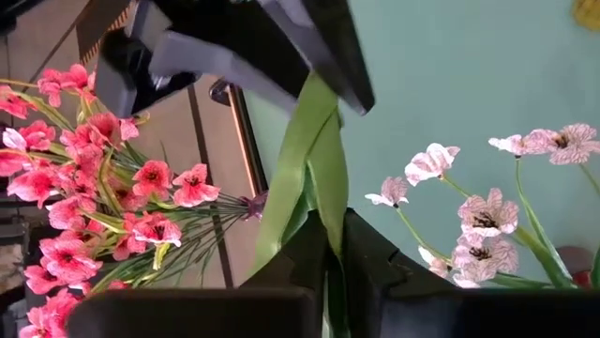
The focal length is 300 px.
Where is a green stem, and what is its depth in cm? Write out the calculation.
Position in the image: (314, 160)
Edges: (276, 171), (348, 181)
Span in the image = √((348 - 276)² + (181 - 171)²) = 73 px
Actual span ≈ 2.5 cm
Distance = focal length · actual span / span in the image = 300 · 2.5 / 73 = 10.3 cm
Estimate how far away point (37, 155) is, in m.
0.25
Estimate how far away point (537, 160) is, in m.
0.35
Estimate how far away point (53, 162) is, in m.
0.24
